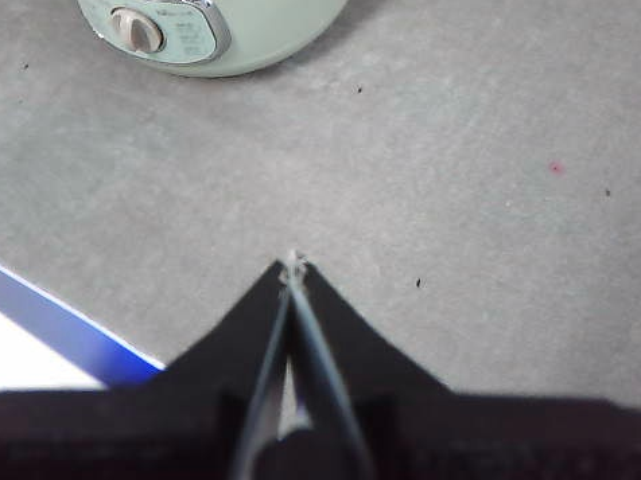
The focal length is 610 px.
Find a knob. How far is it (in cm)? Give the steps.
Pixel: (142, 36)
Edges: (112, 15), (161, 48)
Apparent span = √((161 - 112)² + (48 - 15)²) = 59 px
True span ≈ 4.1 cm
Distance from the camera = focal length · true span / apparent span = 610 · 4.1 / 59 = 42.4 cm
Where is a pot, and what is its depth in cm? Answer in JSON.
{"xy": [228, 11], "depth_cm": 42.4}
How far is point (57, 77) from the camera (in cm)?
53.1
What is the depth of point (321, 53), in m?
0.511
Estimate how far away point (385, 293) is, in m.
0.408
